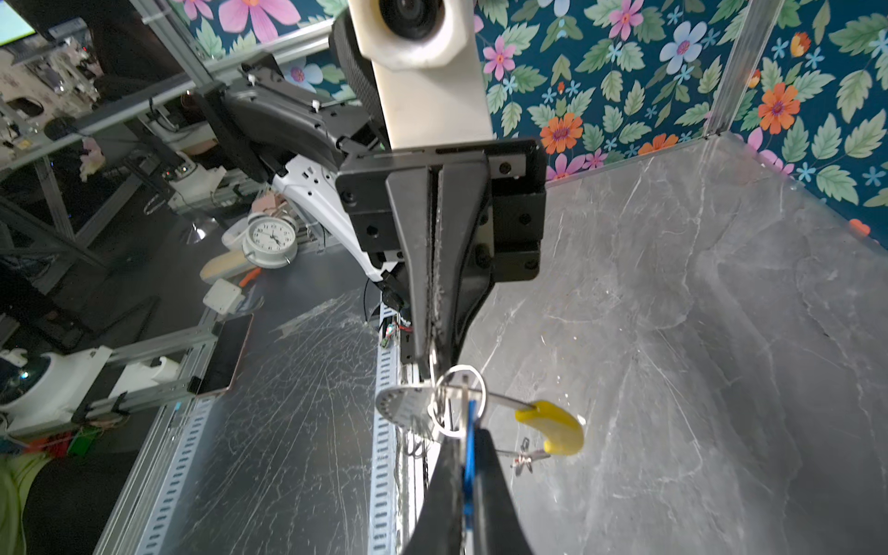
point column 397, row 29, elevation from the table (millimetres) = 470
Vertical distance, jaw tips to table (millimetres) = 396
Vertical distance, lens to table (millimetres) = 498
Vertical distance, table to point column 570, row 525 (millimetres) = 0
